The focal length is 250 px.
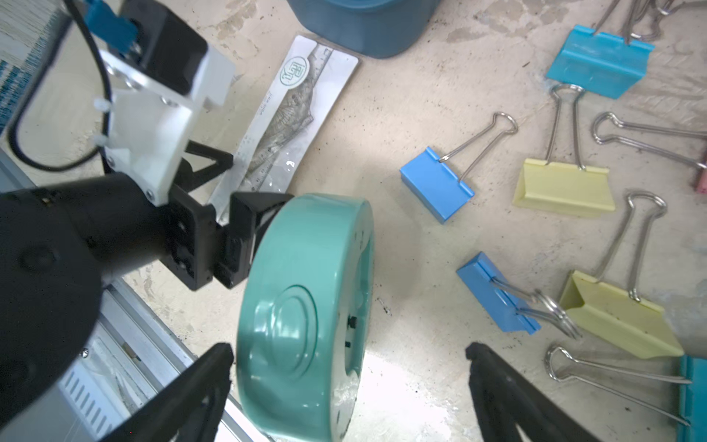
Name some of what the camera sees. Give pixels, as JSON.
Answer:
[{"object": "mint-green ring", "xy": [302, 305]}]

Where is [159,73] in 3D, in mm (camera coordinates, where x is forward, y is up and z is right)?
(121, 66, -93)

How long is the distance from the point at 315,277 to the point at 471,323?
0.501 feet

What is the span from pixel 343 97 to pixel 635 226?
0.812 ft

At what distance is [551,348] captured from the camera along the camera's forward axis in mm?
175

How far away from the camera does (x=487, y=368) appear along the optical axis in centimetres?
8.3

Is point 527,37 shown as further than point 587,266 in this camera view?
Yes

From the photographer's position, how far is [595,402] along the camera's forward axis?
0.540ft

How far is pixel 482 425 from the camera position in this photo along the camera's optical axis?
86 mm

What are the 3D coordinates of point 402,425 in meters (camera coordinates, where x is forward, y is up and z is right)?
(0.190, -0.147, 0.041)

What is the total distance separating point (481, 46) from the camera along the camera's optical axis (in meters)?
0.218

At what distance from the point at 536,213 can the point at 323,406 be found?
195 millimetres

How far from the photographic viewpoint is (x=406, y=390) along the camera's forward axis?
193mm

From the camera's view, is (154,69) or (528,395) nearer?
(528,395)

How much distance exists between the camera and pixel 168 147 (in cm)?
13.7

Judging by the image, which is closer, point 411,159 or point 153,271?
point 411,159

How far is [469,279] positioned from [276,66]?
275mm

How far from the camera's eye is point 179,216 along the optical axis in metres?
0.152
